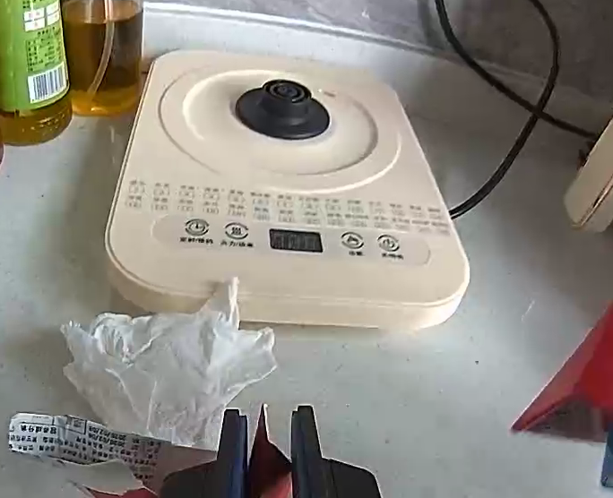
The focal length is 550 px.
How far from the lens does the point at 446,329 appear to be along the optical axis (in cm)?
26.8

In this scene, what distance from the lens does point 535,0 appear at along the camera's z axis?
32.0 cm

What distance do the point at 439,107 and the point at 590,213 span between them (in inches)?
5.84

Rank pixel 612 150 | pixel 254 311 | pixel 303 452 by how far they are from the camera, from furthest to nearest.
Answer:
pixel 612 150 → pixel 254 311 → pixel 303 452

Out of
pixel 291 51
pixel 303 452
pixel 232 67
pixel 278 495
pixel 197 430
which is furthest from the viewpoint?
pixel 291 51

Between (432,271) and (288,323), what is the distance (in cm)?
7.3

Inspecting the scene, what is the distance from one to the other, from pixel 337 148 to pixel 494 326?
0.130 m

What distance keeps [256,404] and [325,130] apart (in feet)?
0.564

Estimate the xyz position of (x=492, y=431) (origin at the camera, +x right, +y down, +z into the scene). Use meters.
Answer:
(0.085, 0.080, 0.229)

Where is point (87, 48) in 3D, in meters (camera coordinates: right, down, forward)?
(-0.131, -0.125, 0.304)

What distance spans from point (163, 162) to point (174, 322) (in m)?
0.106

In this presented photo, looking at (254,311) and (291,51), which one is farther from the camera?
(291,51)

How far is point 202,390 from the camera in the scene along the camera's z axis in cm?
18.4

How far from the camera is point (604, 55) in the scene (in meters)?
0.395

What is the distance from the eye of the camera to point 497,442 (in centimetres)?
22.5

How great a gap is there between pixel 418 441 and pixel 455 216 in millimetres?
148

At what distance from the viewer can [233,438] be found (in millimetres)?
112

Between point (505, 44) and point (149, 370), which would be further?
point (505, 44)

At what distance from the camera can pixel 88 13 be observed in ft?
0.954

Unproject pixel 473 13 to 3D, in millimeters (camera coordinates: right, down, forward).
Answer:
(128, -178, 377)

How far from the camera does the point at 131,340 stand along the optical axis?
0.192 metres

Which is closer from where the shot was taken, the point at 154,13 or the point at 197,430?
the point at 197,430

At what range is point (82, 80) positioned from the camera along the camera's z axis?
0.317 m
